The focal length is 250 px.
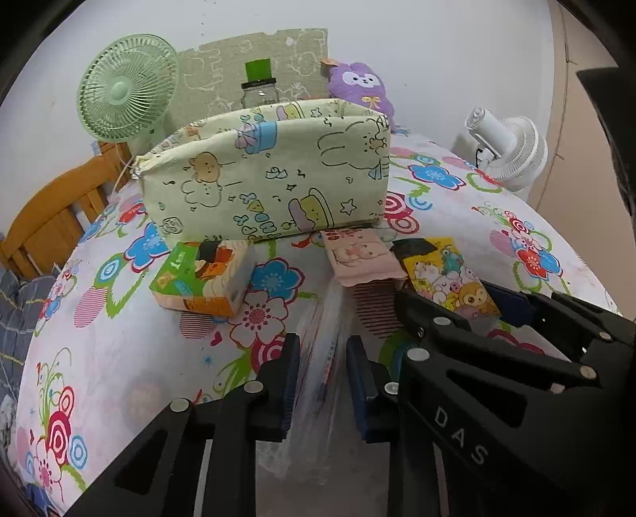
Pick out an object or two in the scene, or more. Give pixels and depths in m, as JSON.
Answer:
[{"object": "flowered tablecloth", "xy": [457, 223], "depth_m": 0.211}]

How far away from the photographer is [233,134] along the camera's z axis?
0.130 meters

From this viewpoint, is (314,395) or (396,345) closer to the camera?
(314,395)

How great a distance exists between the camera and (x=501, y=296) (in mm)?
111

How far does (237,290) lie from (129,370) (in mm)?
102

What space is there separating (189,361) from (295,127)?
163mm

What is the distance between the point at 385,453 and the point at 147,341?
16.8cm

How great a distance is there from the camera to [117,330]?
0.147m

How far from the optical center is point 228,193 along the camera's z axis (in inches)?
6.36

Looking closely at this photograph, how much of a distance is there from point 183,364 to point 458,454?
0.489ft

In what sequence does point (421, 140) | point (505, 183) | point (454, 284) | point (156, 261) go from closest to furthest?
1. point (454, 284)
2. point (156, 261)
3. point (421, 140)
4. point (505, 183)

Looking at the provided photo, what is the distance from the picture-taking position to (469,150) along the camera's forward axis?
2.274ft

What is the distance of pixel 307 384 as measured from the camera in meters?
0.107

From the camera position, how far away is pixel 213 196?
0.523 feet

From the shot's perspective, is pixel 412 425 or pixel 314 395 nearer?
pixel 412 425

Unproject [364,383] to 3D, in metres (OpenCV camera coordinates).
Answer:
(0.014, 0.035, 0.075)

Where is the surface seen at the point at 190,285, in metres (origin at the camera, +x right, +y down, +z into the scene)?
(-0.086, 0.005, 0.147)

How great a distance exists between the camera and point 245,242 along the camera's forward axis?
16.7 cm
